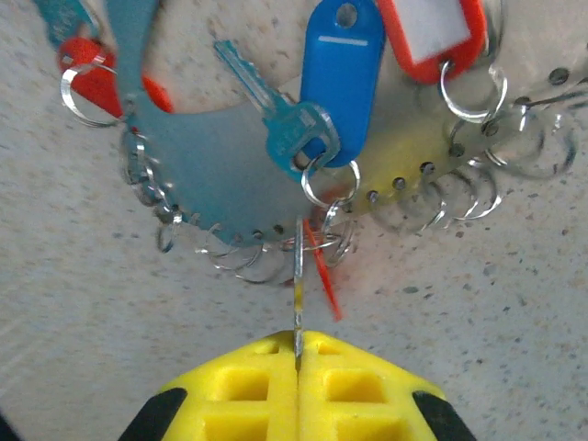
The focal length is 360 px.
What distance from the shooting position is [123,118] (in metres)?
0.143

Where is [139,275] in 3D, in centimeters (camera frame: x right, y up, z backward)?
(-8.1, -2.9, -18.8)

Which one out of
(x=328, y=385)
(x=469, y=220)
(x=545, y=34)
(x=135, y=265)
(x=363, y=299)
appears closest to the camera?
(x=328, y=385)

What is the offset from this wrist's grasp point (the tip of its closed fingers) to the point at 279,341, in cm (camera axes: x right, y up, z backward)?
(-0.5, 0.6, 0.9)

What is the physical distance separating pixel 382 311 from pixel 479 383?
50mm

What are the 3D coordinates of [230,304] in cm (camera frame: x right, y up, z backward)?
(-3.1, -4.1, -17.4)

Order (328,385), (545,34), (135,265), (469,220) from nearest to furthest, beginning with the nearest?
1. (328,385)
2. (545,34)
3. (469,220)
4. (135,265)

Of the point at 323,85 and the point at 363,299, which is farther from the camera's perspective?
the point at 363,299

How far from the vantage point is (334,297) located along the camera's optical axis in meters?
0.151

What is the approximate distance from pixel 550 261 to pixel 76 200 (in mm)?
205

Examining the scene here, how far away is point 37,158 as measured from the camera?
17.5 cm

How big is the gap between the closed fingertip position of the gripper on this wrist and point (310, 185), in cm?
5.5

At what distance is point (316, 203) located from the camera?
0.406 feet

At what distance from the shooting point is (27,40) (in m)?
0.147

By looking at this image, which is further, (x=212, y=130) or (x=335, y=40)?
(x=212, y=130)

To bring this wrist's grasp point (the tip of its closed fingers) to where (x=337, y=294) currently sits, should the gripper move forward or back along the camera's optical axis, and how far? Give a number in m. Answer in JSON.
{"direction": "forward", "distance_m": 0.057}

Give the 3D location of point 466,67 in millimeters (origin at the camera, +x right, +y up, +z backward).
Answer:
(45, 40, -93)

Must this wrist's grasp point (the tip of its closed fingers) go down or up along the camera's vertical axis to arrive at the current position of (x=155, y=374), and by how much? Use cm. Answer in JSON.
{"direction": "down", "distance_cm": 6.3}

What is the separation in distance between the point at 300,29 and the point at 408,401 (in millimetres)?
104

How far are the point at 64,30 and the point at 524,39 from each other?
0.158 meters

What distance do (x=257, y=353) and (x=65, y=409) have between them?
0.311m

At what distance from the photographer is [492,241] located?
11.9 cm

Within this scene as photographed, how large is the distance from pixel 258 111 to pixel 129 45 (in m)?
0.056

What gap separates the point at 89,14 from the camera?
131 mm

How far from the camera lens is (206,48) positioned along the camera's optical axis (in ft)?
0.404

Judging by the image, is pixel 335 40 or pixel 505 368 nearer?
pixel 335 40

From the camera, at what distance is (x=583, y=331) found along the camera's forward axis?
0.400 feet
